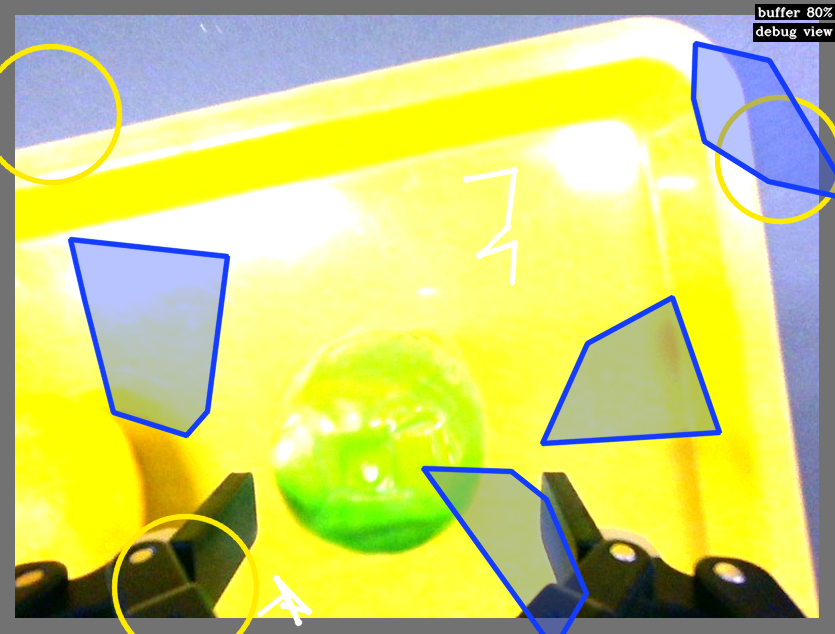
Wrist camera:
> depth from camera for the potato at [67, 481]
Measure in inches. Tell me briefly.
Around 6.4 in.
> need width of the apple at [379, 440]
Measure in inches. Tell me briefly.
Roughly 2.6 in.
